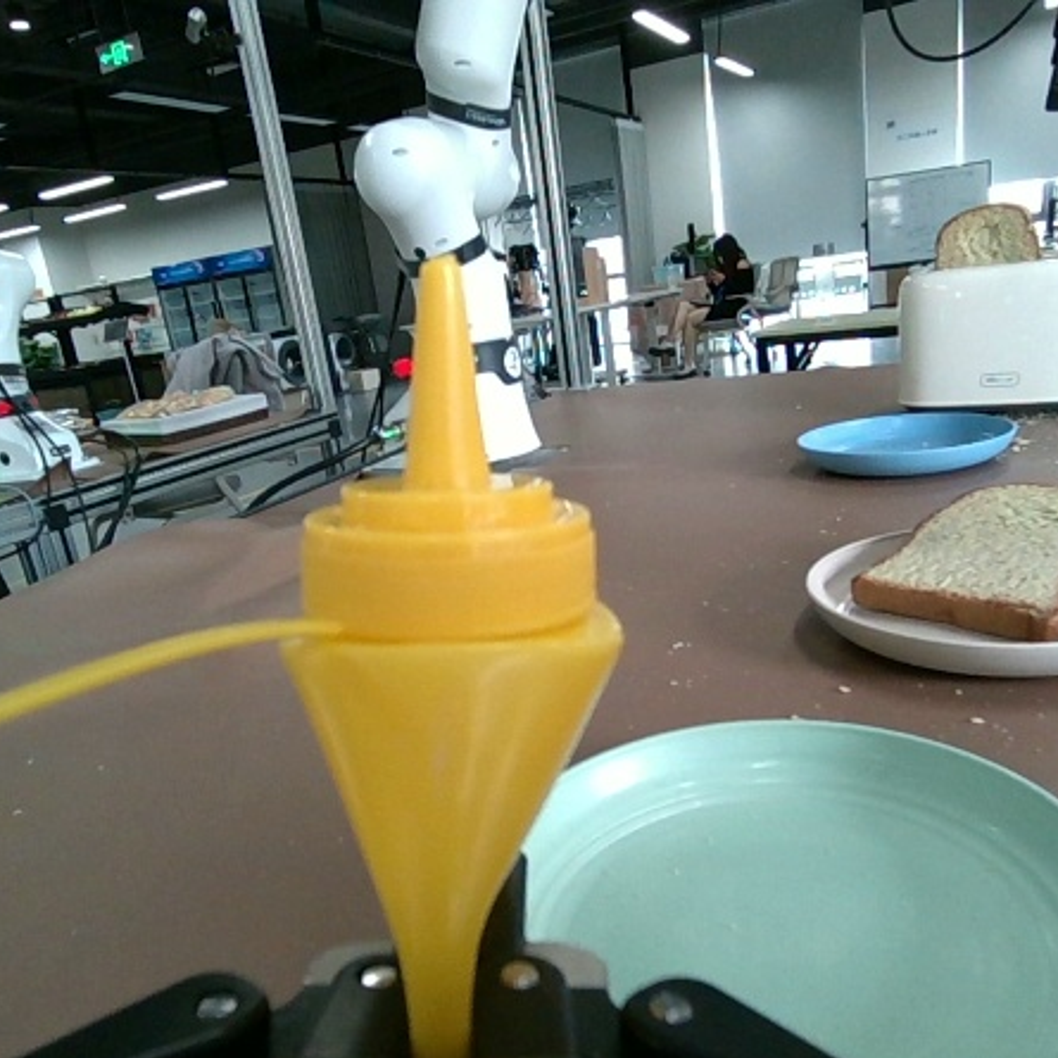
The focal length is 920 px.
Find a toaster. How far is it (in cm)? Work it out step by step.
Location: (1011, 331)
Edges: (1008, 265), (1017, 405)
Size in the image = √((1017 − 1008)² + (405 − 265)²) = 140 px
Real size ≈ 14.8 cm
Depth = focal length × real size ÷ size in the image = 920 × 14.8 ÷ 140 = 97.3 cm
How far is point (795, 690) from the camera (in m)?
0.46
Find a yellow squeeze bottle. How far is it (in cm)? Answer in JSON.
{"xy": [450, 688], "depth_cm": 10.7}
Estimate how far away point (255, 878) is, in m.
0.36
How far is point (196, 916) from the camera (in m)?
0.35
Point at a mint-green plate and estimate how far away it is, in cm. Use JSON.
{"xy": [840, 916], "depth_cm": 29.3}
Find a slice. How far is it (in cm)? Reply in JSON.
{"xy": [997, 552], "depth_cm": 51.7}
